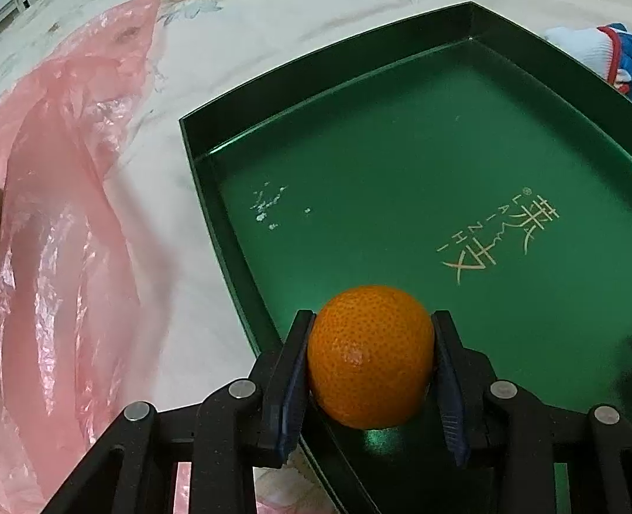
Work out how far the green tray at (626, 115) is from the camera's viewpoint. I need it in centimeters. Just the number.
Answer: 13.1
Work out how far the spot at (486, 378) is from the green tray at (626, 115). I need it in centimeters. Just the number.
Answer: 17.5
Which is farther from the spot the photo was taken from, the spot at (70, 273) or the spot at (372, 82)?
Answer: spot at (372, 82)
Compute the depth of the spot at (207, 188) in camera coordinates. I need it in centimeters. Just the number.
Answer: 17.5
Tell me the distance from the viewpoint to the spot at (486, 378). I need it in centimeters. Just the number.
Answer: 7.7
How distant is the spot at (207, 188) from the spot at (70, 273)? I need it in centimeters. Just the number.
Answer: 8.1
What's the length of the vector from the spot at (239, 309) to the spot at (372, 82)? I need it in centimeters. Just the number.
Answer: 16.9
